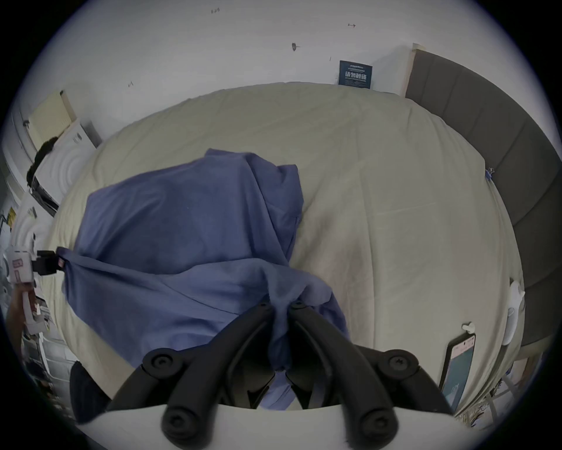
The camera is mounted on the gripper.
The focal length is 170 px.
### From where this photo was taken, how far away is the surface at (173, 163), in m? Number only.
0.280

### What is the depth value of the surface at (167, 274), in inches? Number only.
6.6

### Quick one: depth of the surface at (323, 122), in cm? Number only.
31.4

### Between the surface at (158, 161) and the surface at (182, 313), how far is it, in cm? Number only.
33.2

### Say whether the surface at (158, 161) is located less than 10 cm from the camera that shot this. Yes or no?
no

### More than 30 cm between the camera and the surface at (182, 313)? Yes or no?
no

